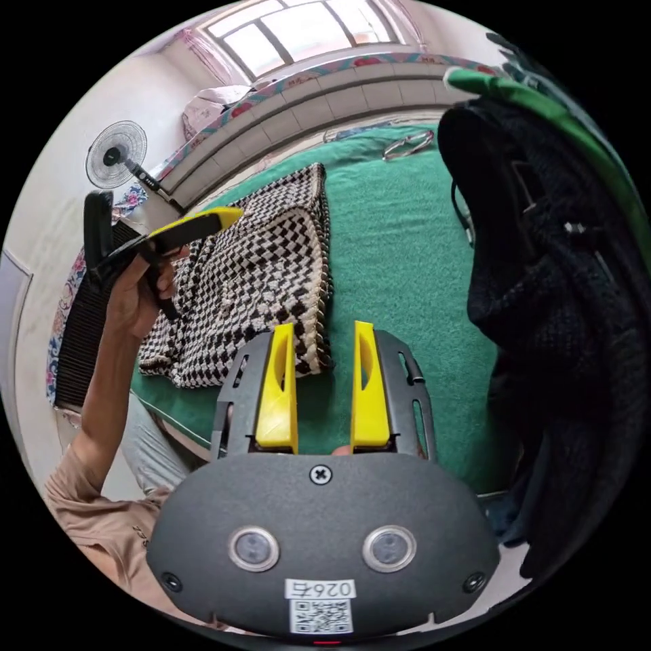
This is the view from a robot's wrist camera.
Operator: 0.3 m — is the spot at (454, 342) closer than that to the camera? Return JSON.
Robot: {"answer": true}
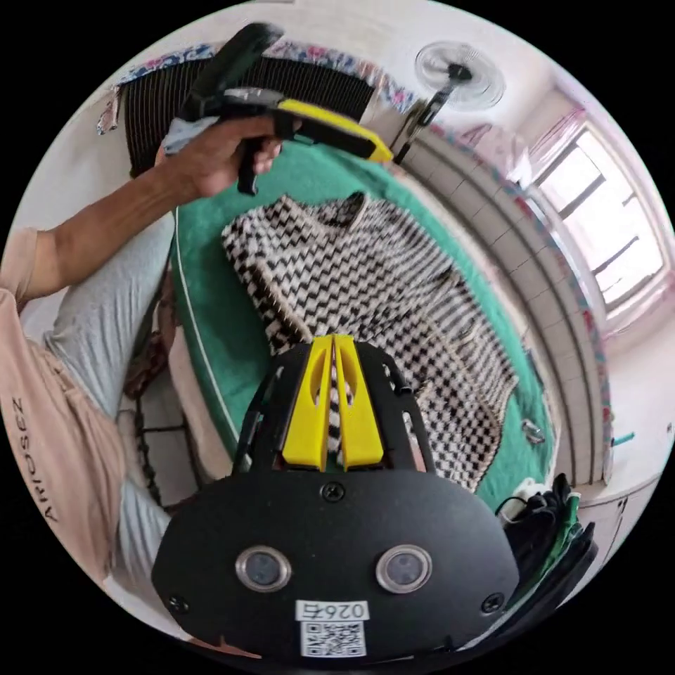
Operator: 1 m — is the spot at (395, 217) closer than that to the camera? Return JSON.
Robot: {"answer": true}
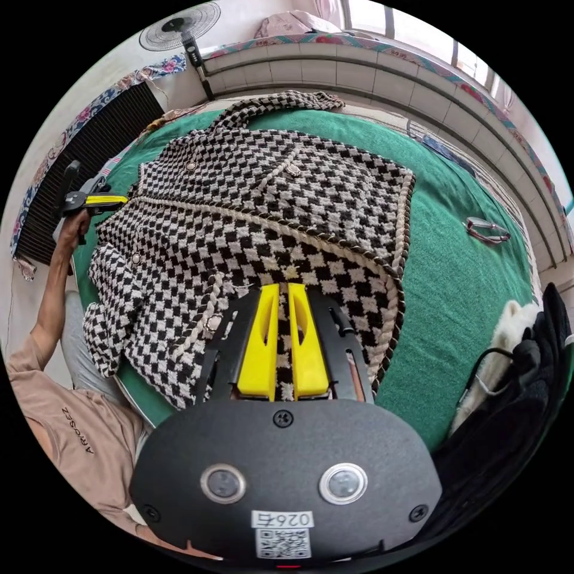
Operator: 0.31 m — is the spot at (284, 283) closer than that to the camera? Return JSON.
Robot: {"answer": true}
